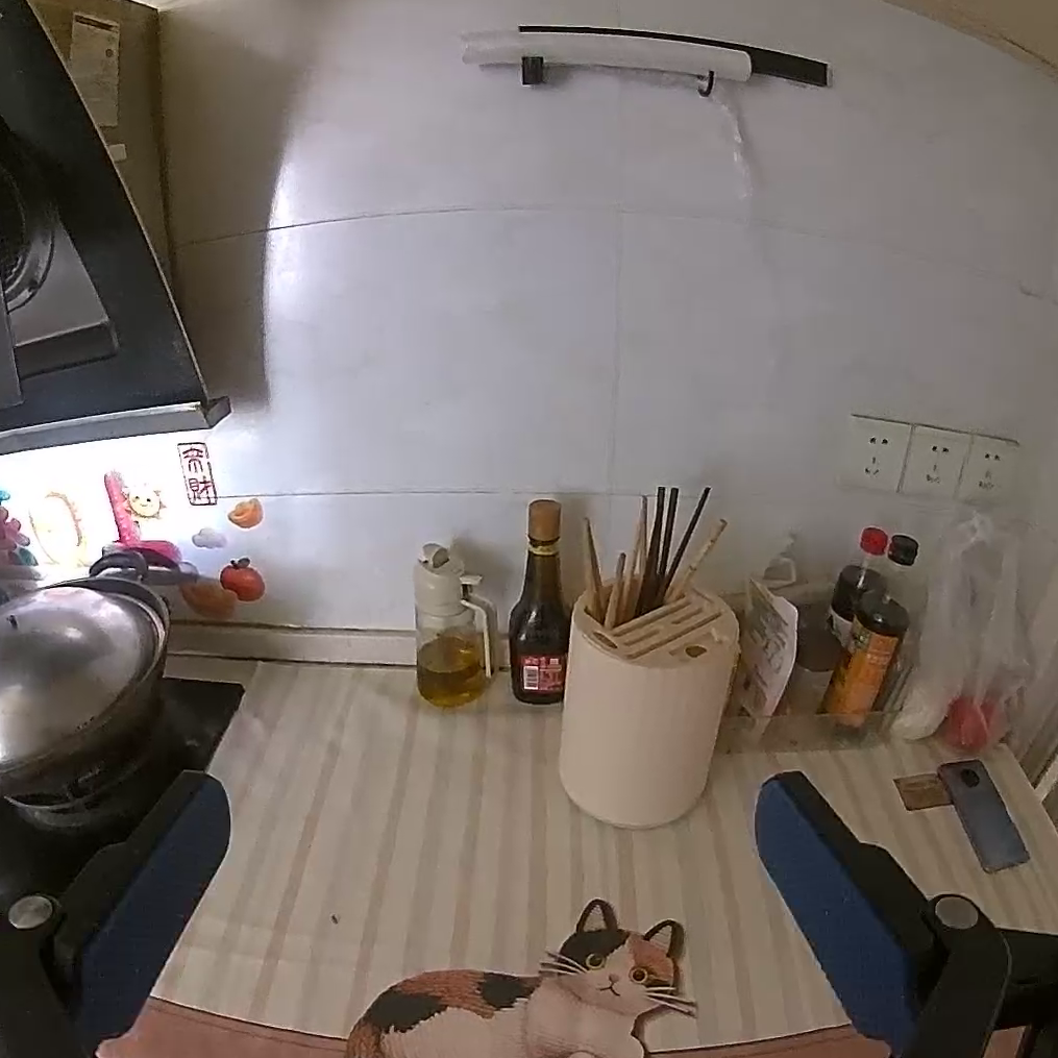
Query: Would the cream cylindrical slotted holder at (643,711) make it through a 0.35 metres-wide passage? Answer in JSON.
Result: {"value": true}
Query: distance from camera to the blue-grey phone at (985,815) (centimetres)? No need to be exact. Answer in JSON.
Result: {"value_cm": 52}
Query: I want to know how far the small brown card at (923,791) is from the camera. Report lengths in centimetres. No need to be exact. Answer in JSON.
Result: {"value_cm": 57}
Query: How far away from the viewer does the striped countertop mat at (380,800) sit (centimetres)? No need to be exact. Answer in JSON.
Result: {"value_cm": 62}
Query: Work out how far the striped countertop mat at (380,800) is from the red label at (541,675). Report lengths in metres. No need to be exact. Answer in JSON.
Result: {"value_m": 0.22}
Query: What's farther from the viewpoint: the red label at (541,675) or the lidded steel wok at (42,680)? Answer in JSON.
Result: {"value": "red label"}
